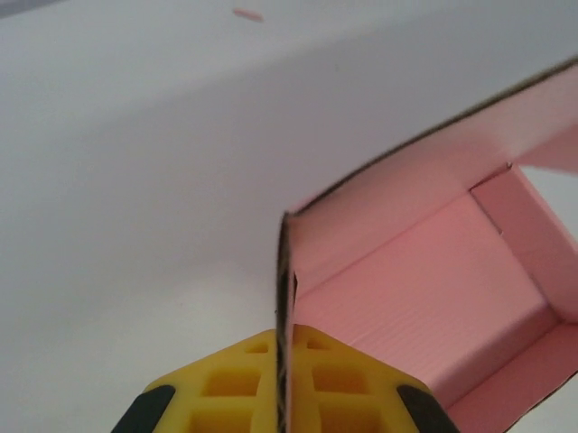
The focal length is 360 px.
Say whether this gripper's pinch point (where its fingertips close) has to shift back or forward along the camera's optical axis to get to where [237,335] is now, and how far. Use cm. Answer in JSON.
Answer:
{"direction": "forward", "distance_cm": 14.1}

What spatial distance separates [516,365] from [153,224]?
26.0cm

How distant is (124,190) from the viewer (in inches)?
10.53

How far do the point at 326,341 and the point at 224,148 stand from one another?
22.1 cm

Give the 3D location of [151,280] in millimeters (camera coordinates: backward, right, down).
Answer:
(-246, -94, 45)

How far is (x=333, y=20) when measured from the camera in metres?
0.32

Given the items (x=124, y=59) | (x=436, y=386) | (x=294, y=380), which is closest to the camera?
(x=294, y=380)

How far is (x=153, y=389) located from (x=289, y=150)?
0.763 ft

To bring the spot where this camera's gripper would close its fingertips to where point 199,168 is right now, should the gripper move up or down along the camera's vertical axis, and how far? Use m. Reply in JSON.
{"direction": "up", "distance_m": 0.072}

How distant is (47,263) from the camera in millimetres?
250

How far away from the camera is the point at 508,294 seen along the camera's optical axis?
0.781 ft

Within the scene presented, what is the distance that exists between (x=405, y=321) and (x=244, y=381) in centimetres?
18.5

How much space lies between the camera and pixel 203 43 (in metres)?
0.31

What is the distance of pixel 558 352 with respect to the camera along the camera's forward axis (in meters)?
0.22

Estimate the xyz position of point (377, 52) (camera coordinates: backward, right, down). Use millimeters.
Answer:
(-309, 81, -144)

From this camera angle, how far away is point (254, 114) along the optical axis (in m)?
0.29

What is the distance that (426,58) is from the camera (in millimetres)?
307

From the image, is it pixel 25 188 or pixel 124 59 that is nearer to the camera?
pixel 25 188

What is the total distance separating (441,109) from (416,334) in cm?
18.1

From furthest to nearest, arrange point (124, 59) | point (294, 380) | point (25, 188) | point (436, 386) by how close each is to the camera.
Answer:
1. point (124, 59)
2. point (25, 188)
3. point (436, 386)
4. point (294, 380)

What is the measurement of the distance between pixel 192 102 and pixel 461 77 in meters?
0.23

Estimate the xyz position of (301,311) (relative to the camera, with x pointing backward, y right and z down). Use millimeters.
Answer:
(-232, 10, 62)

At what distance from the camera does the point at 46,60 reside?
306mm

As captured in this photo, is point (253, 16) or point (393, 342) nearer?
point (393, 342)

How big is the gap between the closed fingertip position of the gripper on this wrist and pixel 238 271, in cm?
15.9

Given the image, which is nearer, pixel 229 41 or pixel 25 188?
pixel 25 188

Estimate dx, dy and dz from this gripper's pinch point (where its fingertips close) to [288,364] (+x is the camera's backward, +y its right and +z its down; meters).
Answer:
(0.022, -0.001, -0.005)
